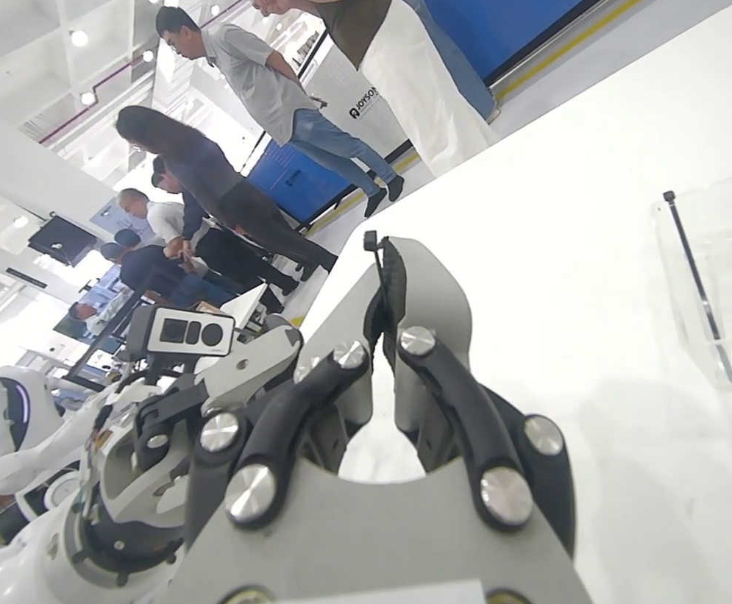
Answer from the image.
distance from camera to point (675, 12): 102 centimeters
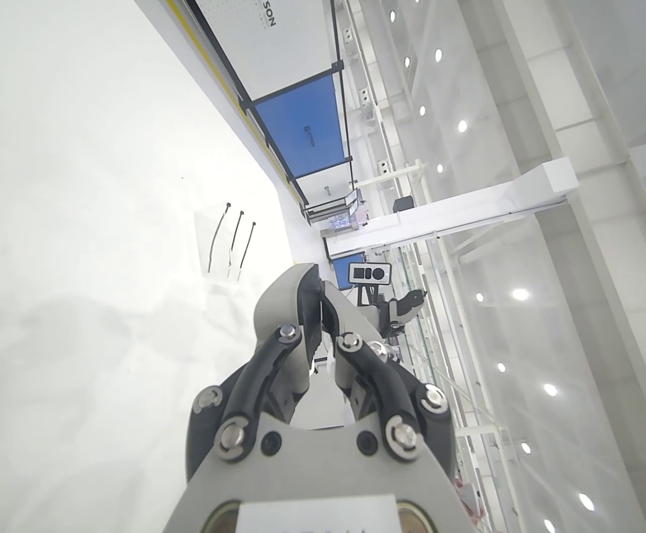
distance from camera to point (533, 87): 252 centimeters
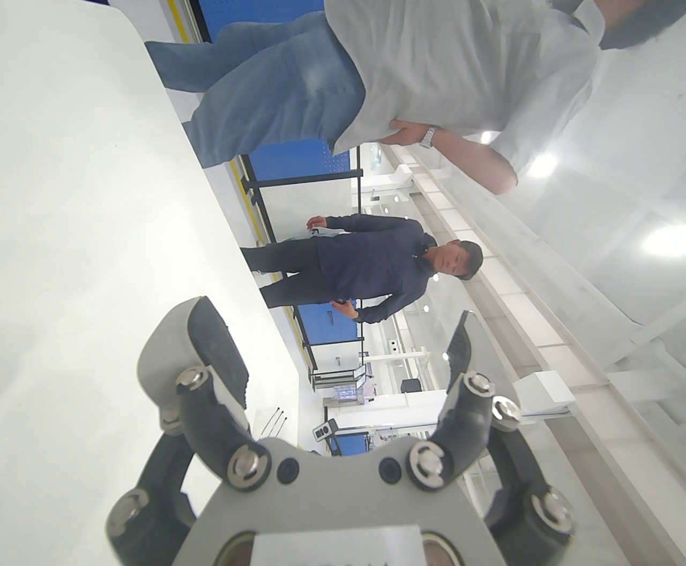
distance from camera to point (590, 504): 250 centimeters
